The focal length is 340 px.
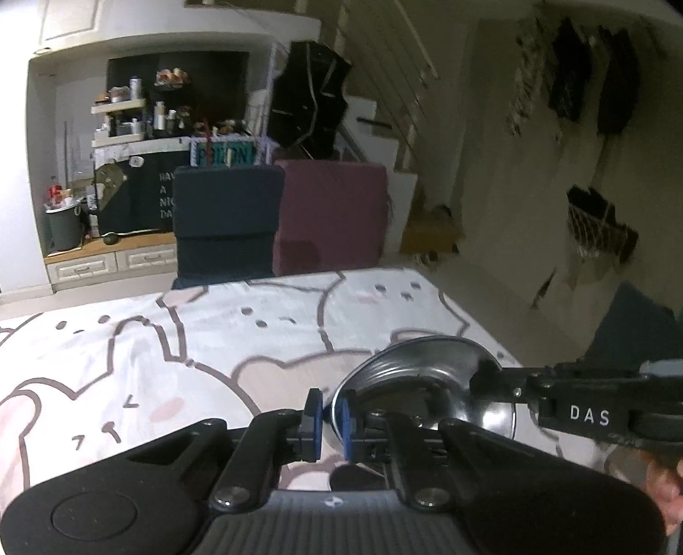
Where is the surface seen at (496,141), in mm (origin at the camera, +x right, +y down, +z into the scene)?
(1316, -1197, 2533)

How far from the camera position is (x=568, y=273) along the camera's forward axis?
2072mm

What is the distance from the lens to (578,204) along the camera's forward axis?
4.919 feet

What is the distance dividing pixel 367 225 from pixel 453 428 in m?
2.254

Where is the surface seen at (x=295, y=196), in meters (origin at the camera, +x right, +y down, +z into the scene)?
(-0.258, -0.464, 1.888)

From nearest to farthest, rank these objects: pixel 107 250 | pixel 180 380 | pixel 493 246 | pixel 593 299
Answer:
pixel 180 380 < pixel 107 250 < pixel 593 299 < pixel 493 246

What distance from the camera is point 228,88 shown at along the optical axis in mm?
1965

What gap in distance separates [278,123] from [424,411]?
6.421 ft

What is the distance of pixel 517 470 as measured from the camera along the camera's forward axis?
59 mm

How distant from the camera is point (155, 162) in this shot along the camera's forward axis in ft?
5.599

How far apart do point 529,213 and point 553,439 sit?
2.399 meters

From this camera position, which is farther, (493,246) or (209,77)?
(493,246)

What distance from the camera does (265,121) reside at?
1799mm

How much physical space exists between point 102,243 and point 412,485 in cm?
227.5

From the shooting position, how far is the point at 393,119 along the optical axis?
2.181 metres

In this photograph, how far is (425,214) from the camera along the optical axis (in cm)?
311.1

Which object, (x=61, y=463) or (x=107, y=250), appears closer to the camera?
(x=61, y=463)

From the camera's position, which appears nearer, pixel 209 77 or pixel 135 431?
pixel 135 431

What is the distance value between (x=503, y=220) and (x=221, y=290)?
260.2 cm

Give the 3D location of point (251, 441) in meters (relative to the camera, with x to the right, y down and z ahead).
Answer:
(-0.023, 0.042, 0.078)

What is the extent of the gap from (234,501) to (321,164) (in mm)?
1981

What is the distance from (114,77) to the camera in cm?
154.4

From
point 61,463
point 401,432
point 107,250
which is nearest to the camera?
point 401,432
